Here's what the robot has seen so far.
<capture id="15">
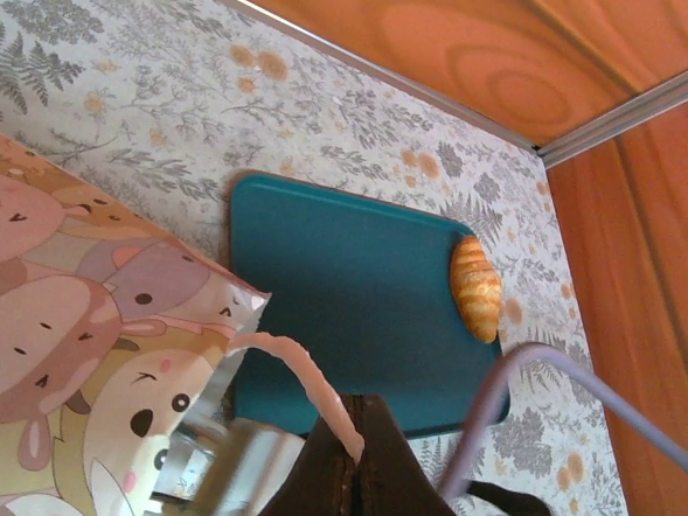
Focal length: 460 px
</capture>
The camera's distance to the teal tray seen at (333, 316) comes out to 473 mm.
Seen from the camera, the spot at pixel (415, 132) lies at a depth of 671 mm.
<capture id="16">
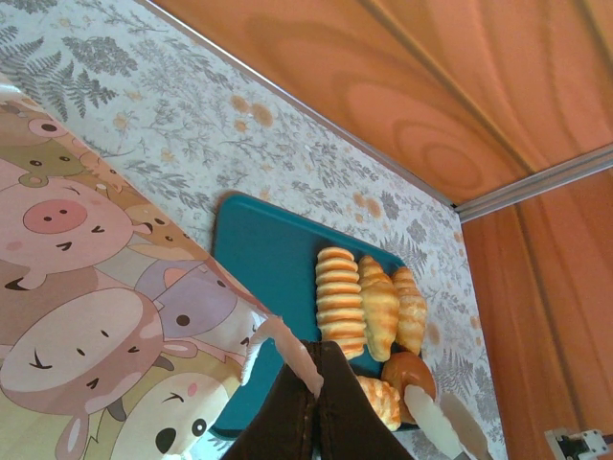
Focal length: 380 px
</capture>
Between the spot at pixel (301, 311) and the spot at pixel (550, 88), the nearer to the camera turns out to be the spot at pixel (301, 311).
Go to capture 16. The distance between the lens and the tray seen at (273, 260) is 473 mm.
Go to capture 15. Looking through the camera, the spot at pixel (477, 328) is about 581 mm away.
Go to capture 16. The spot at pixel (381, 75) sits 637 mm from the camera.
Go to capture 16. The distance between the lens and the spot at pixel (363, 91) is 666 mm.
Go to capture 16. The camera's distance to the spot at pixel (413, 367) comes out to 522 mm.
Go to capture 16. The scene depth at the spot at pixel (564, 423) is 689 mm.
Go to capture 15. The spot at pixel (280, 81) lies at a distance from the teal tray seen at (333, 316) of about 287 mm.
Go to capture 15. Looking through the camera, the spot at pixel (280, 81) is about 540 mm away.
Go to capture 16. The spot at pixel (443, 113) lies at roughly 715 mm from the camera.
